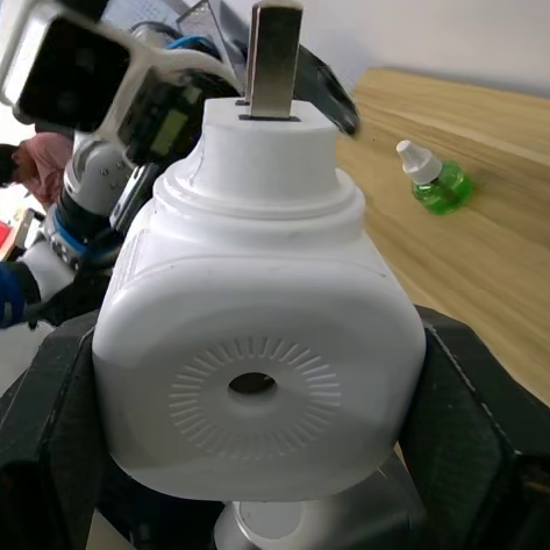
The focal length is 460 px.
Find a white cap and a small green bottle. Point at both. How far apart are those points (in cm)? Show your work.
White cap: at (421, 165), depth ~ 40.0 cm
Small green bottle: at (442, 186), depth ~ 40.5 cm
Offset in the image plane ~ 2.8 cm
Depth offset = 40.5 - 40.0 = 0.5 cm
Distance = sqrt(offset in the image plane**2 + depth offset**2) = sqrt(2.8**2 + 0.5**2) = 2.8 cm
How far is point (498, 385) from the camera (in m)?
0.07
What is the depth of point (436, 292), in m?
0.37
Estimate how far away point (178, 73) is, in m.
0.20
